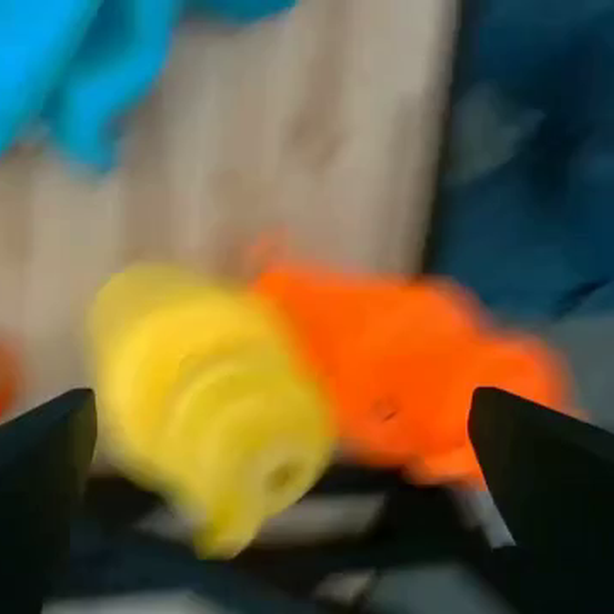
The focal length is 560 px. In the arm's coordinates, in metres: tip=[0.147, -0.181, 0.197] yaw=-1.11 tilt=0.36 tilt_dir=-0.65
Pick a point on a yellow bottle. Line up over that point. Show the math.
Yellow bottle: pixel (217, 428)
Going straight down, the gripper lands at: (197, 331)
Offset right in the image ≈ -0.006 m, after correcting for the viewing angle (in raw pixels, the point is right of the landing spot)
Offset up in the image ≈ -0.016 m
Image right, in the arm's axes = (cos(yaw), sin(yaw)) = (cos(-1.11), sin(-1.11)) = (0.445, -0.896)
Image up, in the arm's axes = (-sin(yaw), cos(yaw)) = (0.896, 0.445)
Move = offset right × image right + offset up × image up = -0.006 × (0.445, -0.896) + (-0.016) × (0.896, 0.445) = (-0.017, -0.002) m
Goal = tip + move = (0.147, -0.181) + (-0.017, -0.002) = (0.130, -0.183) m
Length of the move = √((-0.017)² + (-0.002)²) = 0.017 m
Lined up before moving (within 0.02 m)? 0.017 < 0.02, so yes
